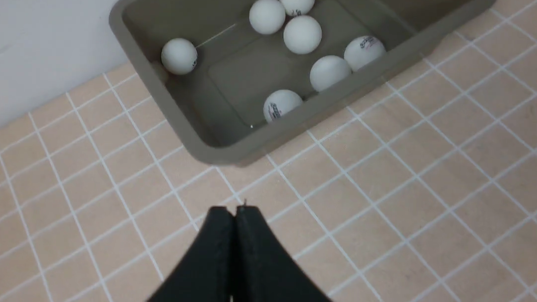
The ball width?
About 40 mm across.

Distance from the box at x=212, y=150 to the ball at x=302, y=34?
About 189 mm, straight-line.

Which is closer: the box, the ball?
The box sits closer.

